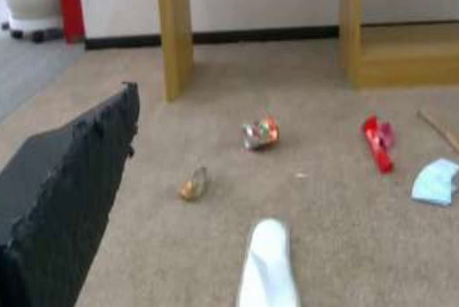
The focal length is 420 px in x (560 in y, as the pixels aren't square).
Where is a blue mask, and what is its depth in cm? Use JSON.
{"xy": [437, 180], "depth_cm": 99.4}
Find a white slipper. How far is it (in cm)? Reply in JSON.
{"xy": [268, 281], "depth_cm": 73.6}
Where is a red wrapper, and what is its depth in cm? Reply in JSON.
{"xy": [378, 142], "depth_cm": 115.7}
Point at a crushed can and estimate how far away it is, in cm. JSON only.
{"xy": [261, 133], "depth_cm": 120.1}
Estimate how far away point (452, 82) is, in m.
1.545
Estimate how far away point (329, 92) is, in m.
1.550
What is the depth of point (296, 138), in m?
1.263
